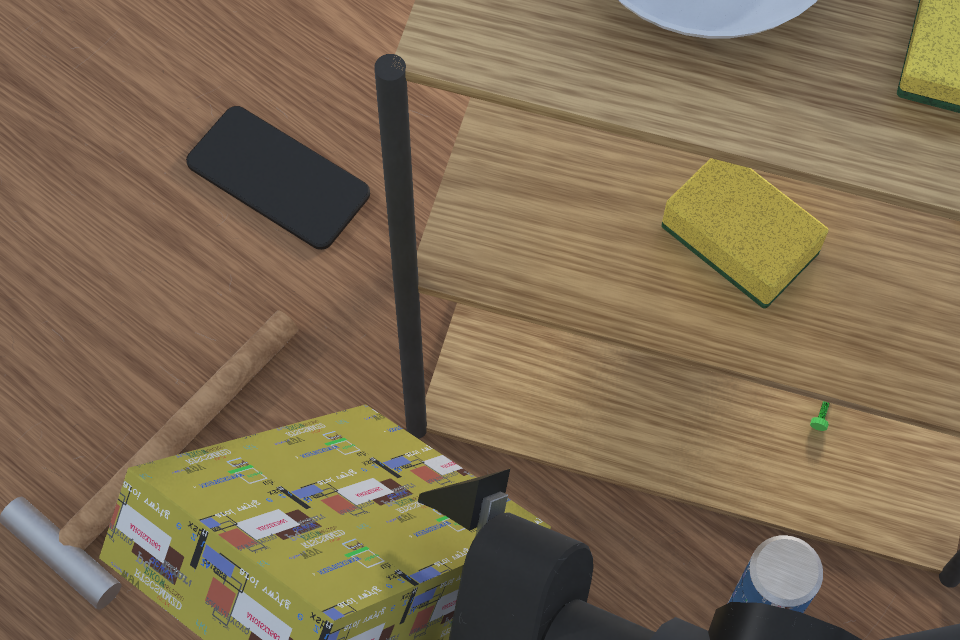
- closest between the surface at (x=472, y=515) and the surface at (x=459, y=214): The surface at (x=472, y=515).
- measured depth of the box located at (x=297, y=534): 0.94 meters.
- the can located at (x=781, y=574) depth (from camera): 1.23 meters.
